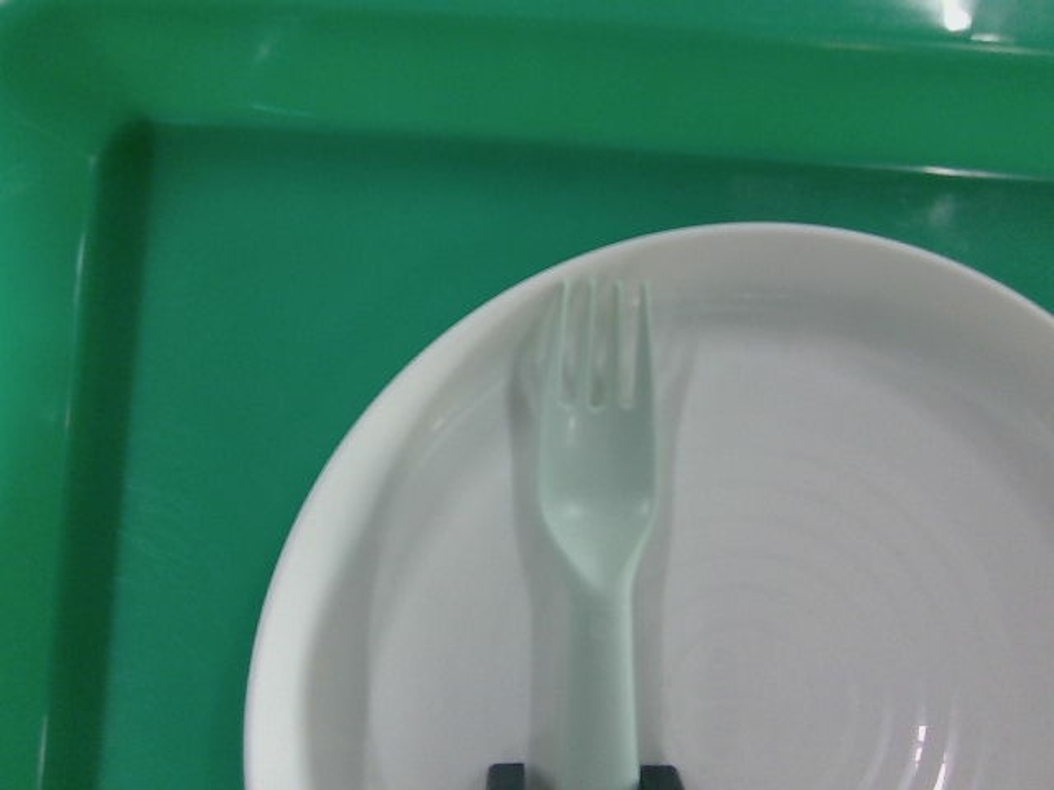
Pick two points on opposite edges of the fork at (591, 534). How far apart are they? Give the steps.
Real size ≈ 2.0 cm
Edge pixels: (547, 534), (648, 534)
Apparent size = 648 − 547 = 101 px
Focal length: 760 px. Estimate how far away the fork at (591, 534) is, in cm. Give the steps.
Depth = focal length × real size / apparent size = 760 × 2.0 / 101 = 15.0 cm
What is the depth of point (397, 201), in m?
0.165
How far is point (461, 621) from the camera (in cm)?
15.5
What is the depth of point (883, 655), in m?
0.154
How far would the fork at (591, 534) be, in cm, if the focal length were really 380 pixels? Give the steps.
Depth = focal length × real size / apparent size = 380 × 2.0 / 101 = 7.5 cm
